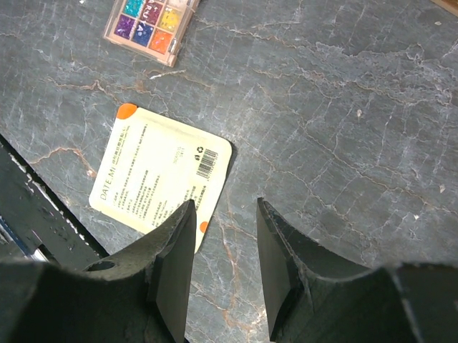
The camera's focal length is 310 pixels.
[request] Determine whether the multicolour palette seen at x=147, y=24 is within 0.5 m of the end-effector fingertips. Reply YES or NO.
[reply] YES
